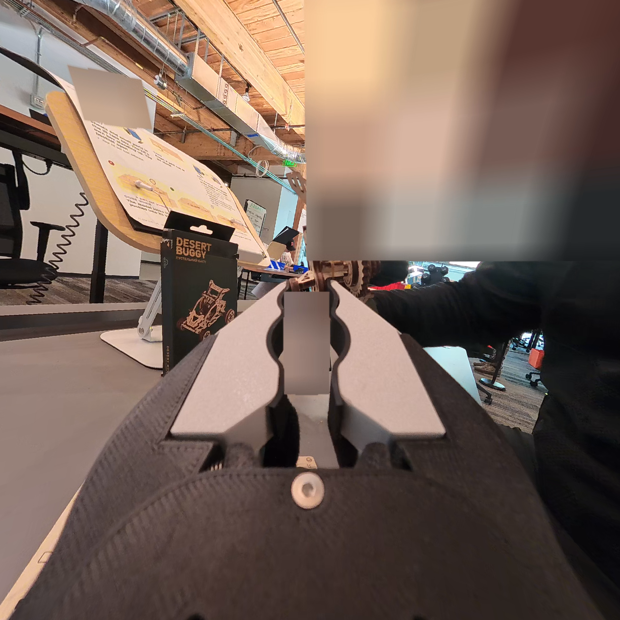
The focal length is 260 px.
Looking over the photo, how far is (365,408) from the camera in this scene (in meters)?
0.068

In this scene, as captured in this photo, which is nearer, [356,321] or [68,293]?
[356,321]

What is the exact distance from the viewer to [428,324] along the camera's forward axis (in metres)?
0.372

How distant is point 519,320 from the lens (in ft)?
1.112

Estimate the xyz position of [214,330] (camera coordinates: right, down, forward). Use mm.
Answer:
(-125, 27, 341)

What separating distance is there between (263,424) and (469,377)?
2.093 feet

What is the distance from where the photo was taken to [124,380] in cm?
30.1

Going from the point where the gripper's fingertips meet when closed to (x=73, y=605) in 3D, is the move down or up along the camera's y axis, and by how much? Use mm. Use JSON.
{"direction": "down", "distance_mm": 58}

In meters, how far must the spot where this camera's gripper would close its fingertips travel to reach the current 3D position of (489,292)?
0.314

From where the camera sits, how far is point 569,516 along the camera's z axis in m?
0.230

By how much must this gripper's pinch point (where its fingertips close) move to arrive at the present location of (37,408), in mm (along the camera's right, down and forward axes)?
(-241, 103, 78)

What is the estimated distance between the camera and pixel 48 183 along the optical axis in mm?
3375

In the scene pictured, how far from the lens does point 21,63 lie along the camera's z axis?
1.334ft

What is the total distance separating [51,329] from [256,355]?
489mm

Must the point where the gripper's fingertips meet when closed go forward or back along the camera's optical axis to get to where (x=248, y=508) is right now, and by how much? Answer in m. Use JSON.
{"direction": "back", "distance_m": 0.105}

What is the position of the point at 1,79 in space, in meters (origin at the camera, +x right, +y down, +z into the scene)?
(-3.361, -2.516, 2.837)

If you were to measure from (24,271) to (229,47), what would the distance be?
10.839 ft

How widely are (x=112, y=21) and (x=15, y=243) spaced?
3.349m

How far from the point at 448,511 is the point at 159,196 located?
44.1 centimetres

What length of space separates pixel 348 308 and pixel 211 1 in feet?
13.906

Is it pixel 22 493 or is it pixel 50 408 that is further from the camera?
pixel 50 408

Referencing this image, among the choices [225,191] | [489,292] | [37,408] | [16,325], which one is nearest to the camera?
[37,408]

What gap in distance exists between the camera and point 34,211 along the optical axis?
331.2 centimetres

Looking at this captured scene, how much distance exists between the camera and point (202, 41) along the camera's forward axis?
3.309 meters

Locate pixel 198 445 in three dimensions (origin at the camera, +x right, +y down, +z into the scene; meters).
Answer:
(-0.026, 0.031, 0.060)

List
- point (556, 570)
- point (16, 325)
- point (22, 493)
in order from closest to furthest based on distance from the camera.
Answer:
point (556, 570)
point (22, 493)
point (16, 325)

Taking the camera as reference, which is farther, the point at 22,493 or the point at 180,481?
the point at 22,493
